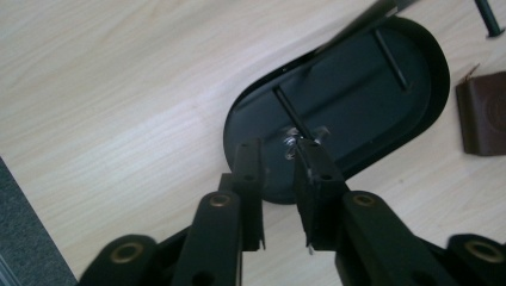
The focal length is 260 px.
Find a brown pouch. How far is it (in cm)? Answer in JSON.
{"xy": [482, 89], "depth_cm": 32.4}
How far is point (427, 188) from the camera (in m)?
0.34
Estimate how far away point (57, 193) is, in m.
0.30
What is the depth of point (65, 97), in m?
0.30
